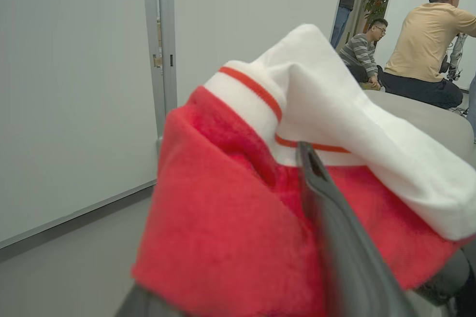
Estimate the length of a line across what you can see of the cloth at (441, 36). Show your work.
Actual size ≈ 51.0 cm
Edges: (424, 80), (454, 6)
Apparent size = sqrt((454 - 424)^2 + (80 - 6)^2) = 80 px
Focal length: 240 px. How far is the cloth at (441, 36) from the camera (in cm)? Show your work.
Distance = focal length * actual size / apparent size = 240 * 51.0 / 80 = 153.0 cm
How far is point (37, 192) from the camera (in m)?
0.572
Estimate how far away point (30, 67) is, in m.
0.481
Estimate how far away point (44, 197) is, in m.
0.586
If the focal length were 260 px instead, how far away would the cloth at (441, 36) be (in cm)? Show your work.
Distance = focal length * actual size / apparent size = 260 * 51.0 / 80 = 165.8 cm
